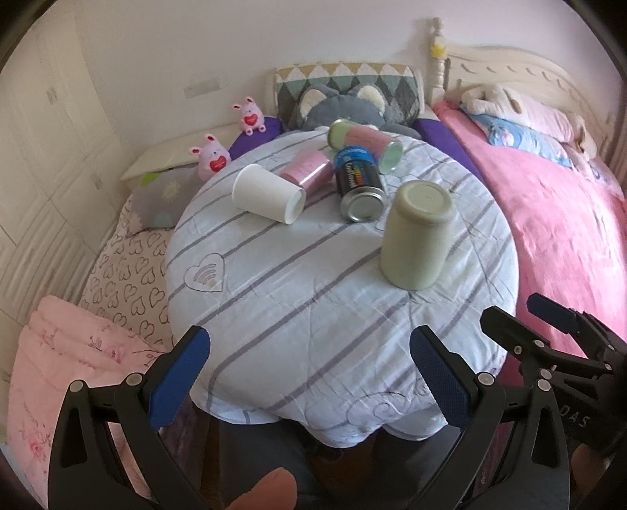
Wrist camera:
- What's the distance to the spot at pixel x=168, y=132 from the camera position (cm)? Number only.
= 133.8
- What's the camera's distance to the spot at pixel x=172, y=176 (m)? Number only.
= 1.032
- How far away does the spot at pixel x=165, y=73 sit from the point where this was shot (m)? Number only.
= 0.968
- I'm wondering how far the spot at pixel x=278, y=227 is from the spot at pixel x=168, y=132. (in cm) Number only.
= 162.0
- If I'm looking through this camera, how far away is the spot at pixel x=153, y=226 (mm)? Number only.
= 1049
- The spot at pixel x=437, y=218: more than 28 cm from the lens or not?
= no
